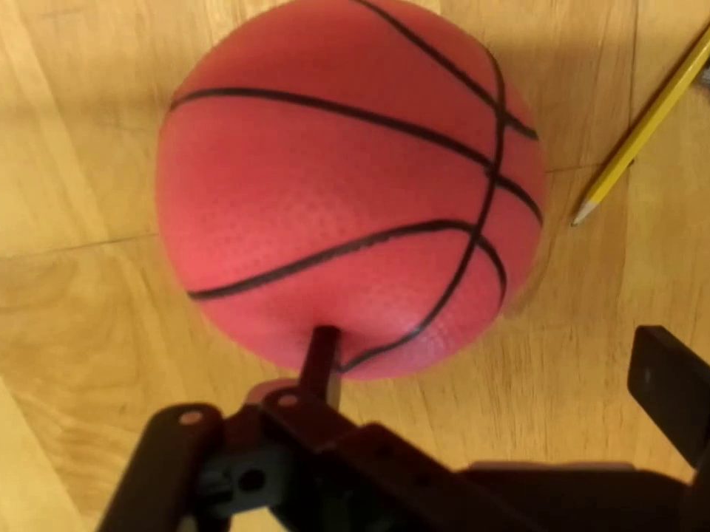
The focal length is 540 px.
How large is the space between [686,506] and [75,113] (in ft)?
0.761

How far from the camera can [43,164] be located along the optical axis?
8.93 inches

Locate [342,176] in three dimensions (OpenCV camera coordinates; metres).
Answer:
(-0.003, -0.022, 0.135)

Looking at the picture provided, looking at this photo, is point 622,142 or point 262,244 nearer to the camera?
point 262,244

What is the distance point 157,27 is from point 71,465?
22.7 cm

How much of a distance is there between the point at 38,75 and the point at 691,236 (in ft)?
0.928

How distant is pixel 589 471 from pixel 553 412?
20.9cm

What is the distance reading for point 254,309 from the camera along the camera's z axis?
14.8 centimetres

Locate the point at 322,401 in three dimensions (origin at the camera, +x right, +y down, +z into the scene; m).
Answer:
(-0.007, 0.029, 0.115)

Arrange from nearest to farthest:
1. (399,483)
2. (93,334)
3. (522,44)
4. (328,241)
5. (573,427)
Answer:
(399,483)
(328,241)
(522,44)
(93,334)
(573,427)

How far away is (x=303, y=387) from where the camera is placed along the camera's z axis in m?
0.122

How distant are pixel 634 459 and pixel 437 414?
12.3 cm

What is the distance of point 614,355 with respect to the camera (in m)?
0.271

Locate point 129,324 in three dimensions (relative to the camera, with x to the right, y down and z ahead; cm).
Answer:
(-10.4, 2.7, 25.9)

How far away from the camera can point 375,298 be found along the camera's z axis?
14.4 cm

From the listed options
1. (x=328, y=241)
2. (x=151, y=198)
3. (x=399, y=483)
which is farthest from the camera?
(x=151, y=198)

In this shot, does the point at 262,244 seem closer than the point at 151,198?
Yes

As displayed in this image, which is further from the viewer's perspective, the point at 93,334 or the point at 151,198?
the point at 93,334

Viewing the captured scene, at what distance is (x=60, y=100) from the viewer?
0.216 meters

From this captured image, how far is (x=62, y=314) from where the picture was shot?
256mm

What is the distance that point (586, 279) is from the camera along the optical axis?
25.3 centimetres

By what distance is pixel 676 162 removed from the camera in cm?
22.8

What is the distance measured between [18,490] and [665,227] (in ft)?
1.170
